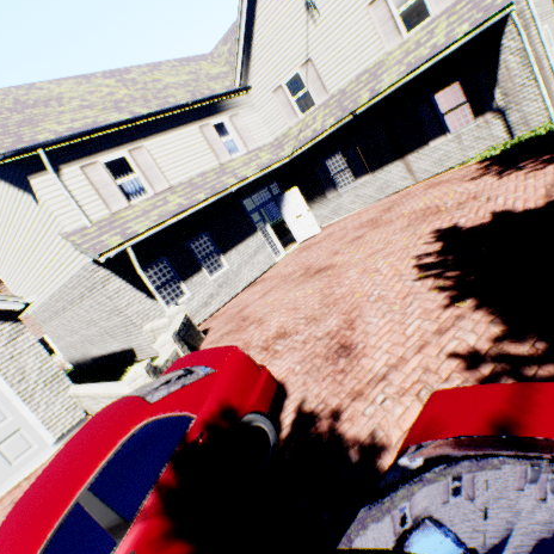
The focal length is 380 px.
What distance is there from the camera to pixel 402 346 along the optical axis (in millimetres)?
4685

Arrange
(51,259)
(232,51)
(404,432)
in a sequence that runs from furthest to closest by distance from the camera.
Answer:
(232,51), (51,259), (404,432)

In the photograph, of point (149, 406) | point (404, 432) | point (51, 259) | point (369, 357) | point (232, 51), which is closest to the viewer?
point (404, 432)

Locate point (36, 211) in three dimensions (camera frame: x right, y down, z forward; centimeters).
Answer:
(-725, -195, 1185)

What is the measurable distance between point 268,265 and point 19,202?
8643 mm

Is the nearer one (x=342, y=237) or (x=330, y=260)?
(x=330, y=260)

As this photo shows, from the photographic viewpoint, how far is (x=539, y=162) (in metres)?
7.86

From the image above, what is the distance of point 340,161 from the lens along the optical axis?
20665mm

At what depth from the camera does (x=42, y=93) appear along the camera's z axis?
15.3 meters

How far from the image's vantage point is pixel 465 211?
300 inches

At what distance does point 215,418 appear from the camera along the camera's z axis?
4.01 m

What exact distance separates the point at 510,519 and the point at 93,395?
9.21m

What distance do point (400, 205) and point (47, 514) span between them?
1167cm

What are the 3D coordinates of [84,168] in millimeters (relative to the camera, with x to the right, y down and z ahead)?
(-5791, -3240, 11821)

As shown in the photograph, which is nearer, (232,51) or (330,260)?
(330,260)

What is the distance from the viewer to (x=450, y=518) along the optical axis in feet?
4.58

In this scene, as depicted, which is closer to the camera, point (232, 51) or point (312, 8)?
point (312, 8)

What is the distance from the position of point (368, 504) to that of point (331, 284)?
21.4 feet

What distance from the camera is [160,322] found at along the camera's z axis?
11058mm

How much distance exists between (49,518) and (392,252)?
6.82 m

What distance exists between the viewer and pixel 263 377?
15.1ft

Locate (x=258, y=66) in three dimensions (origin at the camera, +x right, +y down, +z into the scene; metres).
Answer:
(-0.74, -8.78, 16.26)

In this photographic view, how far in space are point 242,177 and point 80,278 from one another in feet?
21.7
